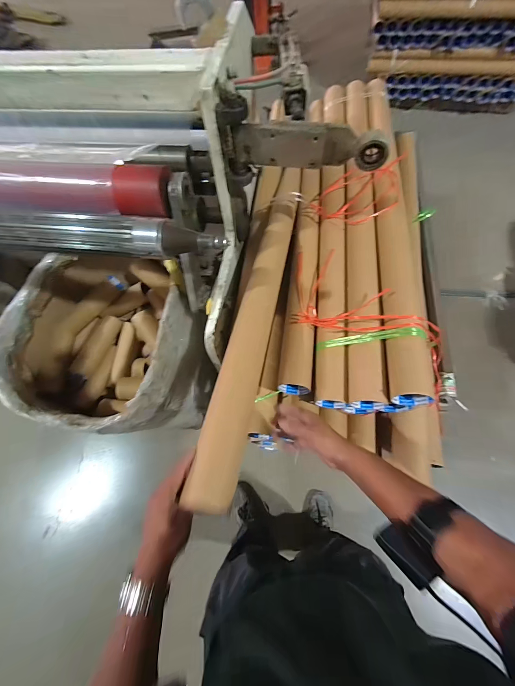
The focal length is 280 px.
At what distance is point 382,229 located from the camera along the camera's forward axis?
78.2 centimetres

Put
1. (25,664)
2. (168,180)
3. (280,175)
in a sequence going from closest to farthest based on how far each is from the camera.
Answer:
(168,180), (280,175), (25,664)

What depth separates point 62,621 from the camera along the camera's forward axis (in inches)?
49.14

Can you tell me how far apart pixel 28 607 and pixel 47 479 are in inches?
21.11

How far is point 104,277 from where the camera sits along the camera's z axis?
1057 mm

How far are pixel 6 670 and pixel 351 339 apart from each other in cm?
193.3

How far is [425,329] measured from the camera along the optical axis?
0.61 m

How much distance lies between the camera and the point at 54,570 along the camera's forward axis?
132.9 cm

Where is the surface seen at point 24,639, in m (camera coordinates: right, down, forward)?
(-1.008, 1.283, 1.216)

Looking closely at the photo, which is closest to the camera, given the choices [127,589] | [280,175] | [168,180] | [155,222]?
[127,589]

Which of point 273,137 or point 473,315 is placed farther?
point 473,315

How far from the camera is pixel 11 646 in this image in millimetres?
1205

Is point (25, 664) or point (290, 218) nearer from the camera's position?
point (290, 218)

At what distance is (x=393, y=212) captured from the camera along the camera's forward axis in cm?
78.3

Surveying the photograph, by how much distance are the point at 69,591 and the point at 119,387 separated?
3.642 ft

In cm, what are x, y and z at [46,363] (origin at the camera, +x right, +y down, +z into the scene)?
(-76.2, 7.3, 101.7)

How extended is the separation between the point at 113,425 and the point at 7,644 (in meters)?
1.40

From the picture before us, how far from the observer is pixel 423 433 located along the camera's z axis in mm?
671

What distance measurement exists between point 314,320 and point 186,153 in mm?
533

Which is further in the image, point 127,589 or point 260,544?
point 260,544

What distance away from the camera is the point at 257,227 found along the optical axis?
2.976 feet

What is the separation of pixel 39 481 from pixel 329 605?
158.9 cm

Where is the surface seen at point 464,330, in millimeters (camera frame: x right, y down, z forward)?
(1068, -66, 1456)
